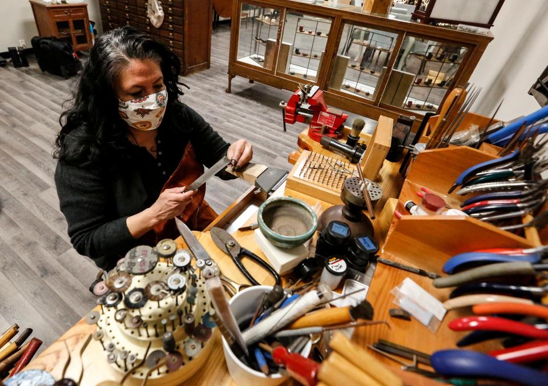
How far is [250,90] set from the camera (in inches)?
177

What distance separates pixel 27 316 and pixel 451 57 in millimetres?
3844

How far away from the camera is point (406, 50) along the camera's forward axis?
2.89 metres

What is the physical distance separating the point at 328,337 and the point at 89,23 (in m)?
5.91

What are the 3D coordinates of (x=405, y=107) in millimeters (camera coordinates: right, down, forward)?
(1490, -970, 3227)

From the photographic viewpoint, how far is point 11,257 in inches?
70.2

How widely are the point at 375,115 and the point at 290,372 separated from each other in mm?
3265

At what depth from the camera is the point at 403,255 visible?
766 mm

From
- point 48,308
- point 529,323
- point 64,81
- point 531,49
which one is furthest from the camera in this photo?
point 64,81

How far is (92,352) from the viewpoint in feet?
1.94

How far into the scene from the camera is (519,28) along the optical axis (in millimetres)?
2209

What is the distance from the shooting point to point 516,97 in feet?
5.73

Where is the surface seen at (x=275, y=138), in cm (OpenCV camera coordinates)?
(2, -65, 336)

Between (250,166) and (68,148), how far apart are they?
2.15 feet

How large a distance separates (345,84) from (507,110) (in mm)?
1978

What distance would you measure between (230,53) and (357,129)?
10.3 ft

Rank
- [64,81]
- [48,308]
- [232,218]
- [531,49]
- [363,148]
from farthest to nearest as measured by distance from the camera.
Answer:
1. [64,81]
2. [531,49]
3. [48,308]
4. [363,148]
5. [232,218]

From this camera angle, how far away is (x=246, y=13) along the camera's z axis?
11.8 ft

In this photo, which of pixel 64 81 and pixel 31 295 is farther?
pixel 64 81

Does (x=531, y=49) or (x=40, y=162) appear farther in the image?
(x=40, y=162)

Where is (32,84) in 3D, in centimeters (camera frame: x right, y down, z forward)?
(-326, -147, 382)

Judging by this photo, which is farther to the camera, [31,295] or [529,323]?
[31,295]

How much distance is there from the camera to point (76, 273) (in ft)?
5.74
